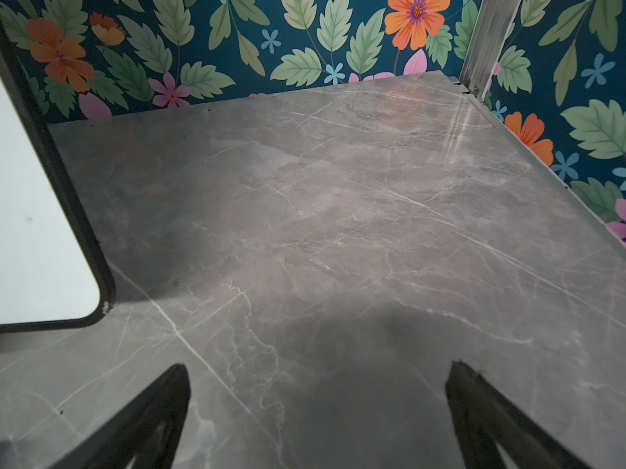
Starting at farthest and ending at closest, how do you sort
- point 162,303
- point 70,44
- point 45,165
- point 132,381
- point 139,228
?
point 70,44 → point 139,228 → point 162,303 → point 132,381 → point 45,165

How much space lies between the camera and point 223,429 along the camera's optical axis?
0.497 ft

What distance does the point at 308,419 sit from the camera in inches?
5.99

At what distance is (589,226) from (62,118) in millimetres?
650

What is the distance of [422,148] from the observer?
297 millimetres

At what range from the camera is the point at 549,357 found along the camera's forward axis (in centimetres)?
16.3

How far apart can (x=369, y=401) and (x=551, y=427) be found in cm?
9.4

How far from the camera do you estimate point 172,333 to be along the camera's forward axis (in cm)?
18.7

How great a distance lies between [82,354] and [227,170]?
19.5cm

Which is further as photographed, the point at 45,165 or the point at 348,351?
the point at 348,351

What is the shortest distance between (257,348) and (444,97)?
0.38m

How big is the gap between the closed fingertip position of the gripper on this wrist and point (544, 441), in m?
0.06

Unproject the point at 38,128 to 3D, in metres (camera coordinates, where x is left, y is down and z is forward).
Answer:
(0.111, -0.040, 0.104)

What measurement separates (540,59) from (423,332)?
0.36 metres

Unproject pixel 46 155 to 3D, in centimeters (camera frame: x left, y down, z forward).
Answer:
(11.0, -3.1, 10.7)

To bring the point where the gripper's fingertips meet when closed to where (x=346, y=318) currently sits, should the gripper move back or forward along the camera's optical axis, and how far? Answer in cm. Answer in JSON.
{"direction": "forward", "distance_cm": 8.9}

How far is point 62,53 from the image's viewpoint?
34.1 centimetres

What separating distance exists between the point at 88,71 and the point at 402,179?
445mm

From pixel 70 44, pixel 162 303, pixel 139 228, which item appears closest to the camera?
pixel 162 303

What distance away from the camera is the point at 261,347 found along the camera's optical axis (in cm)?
17.7

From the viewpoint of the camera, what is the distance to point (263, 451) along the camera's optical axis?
145 millimetres

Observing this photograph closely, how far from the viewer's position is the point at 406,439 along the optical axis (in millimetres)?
144

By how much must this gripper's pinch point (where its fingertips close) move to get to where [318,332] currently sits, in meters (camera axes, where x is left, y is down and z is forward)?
(-0.005, 0.013, 0.085)

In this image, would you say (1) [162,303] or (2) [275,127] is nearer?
(1) [162,303]

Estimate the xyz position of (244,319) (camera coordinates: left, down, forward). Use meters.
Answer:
(0.049, 0.057, 0.189)

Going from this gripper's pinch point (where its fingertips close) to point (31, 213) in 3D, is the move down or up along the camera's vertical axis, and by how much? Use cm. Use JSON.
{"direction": "up", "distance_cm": 5.7}

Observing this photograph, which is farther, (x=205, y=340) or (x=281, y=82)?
(x=281, y=82)
